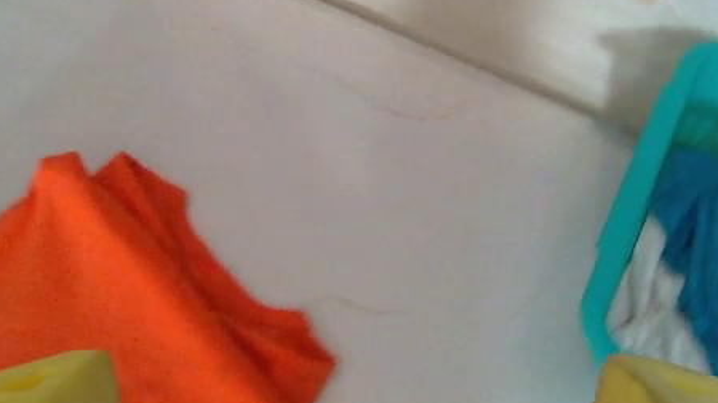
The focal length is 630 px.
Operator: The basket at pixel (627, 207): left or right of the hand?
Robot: right
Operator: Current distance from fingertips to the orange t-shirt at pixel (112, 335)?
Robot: approx. 36.4 cm
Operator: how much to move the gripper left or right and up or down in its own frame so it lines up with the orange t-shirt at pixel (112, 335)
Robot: left 15.9 cm, down 21.7 cm
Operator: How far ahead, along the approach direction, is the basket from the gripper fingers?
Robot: approx. 25.0 cm
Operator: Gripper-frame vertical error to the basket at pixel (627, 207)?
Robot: down 11.9 cm
